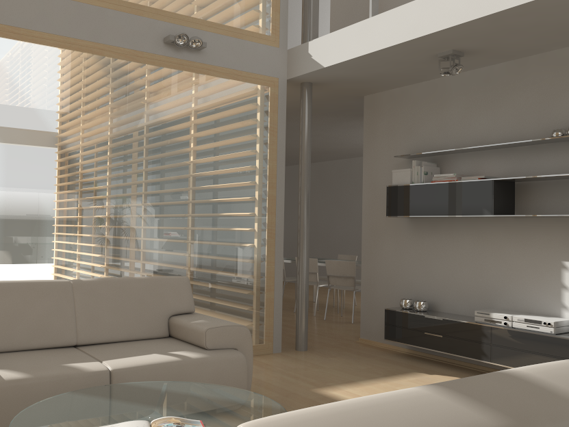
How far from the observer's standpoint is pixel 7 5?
4.49 m

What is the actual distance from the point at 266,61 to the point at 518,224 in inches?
108

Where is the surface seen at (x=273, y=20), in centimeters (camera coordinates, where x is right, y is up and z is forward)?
(-11, 189, 595)

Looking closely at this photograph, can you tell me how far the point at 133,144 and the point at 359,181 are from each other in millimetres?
7694

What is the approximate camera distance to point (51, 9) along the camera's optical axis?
184 inches

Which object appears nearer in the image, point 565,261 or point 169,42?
point 565,261

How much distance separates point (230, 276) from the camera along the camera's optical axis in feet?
18.5

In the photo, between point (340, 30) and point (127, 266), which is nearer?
point (127, 266)

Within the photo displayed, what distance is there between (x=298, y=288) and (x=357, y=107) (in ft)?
8.25

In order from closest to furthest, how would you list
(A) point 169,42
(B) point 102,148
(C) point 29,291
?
(C) point 29,291 → (B) point 102,148 → (A) point 169,42

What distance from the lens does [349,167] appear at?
12504 mm

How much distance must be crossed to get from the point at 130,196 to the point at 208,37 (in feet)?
5.40

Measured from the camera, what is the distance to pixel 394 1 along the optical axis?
253 inches

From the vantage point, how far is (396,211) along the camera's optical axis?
5886mm

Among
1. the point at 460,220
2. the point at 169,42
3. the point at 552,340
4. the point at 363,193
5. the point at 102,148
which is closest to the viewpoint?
the point at 552,340

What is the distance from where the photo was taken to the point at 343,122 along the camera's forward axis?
8.36 metres

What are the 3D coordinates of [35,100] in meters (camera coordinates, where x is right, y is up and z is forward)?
(-1.92, 0.87, 4.61)

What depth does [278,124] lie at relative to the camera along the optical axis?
19.6 ft

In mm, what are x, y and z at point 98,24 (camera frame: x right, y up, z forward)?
(-1522, 1548, 4904)

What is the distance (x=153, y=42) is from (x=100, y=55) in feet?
1.66

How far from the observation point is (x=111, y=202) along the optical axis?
195 inches

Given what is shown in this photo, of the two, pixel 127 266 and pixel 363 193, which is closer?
pixel 127 266

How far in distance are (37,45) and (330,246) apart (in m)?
9.00
